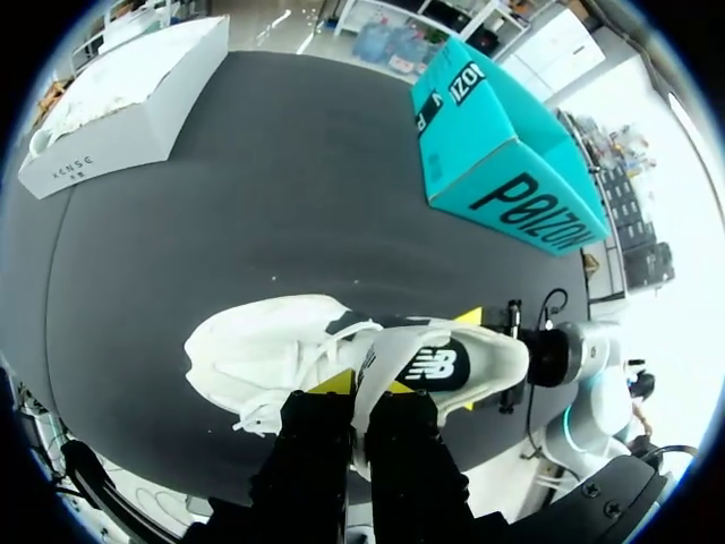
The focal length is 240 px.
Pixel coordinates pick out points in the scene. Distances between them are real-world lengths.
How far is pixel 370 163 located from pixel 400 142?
0.248 feet

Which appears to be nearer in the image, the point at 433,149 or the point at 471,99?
the point at 471,99

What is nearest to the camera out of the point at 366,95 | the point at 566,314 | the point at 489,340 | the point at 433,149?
the point at 489,340

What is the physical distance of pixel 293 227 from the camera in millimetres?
237

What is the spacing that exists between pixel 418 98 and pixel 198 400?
535mm

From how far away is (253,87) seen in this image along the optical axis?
0.25 meters

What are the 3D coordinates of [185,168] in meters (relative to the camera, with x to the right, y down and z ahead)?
(-0.210, -0.130, 0.202)

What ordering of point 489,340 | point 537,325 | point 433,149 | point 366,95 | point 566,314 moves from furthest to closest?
point 566,314, point 537,325, point 366,95, point 433,149, point 489,340

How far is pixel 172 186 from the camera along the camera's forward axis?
7.65 inches

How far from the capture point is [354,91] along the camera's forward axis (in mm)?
308

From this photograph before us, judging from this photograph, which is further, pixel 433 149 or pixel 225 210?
pixel 433 149

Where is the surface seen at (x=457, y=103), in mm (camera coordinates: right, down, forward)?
(121, -225, 230)

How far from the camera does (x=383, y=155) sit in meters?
0.30

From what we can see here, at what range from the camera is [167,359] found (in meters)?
0.17

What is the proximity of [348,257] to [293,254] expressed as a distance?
0.188ft

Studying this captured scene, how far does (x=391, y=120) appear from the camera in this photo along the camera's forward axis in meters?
0.32

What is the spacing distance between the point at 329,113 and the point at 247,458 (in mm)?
441

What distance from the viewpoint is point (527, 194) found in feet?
0.78

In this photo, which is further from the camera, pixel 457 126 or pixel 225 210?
pixel 457 126

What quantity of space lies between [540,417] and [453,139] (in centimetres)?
54.2

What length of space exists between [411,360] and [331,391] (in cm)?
13.8

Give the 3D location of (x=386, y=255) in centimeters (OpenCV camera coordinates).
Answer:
(2.7, -2.6, 26.8)

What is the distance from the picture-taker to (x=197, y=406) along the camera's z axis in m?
0.17
